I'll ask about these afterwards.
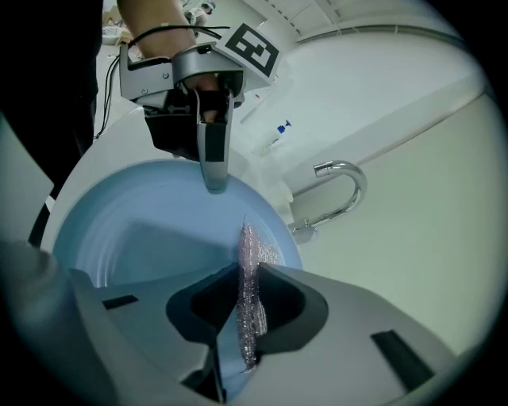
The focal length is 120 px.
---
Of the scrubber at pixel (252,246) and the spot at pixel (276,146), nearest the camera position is the scrubber at pixel (252,246).
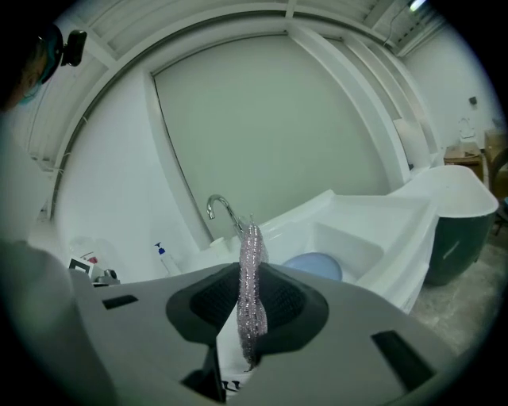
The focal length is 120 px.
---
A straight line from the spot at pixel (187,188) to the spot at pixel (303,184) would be 28.9in long.
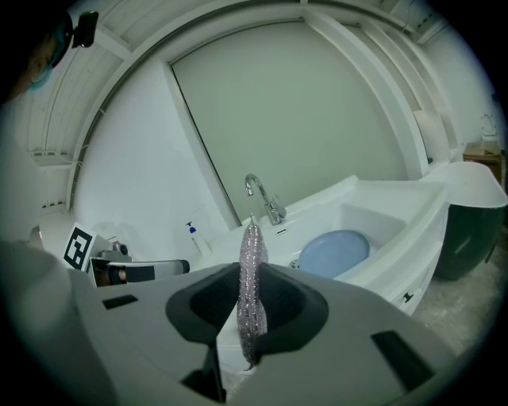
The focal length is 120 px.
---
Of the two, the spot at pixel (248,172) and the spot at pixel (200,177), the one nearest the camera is the spot at pixel (200,177).
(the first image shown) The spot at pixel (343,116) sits 13.4in from the camera.
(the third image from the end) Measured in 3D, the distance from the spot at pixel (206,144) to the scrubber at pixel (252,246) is 4.2in.
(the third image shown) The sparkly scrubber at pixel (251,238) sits 4.2in from the camera.
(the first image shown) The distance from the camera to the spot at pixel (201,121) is 3.6in.
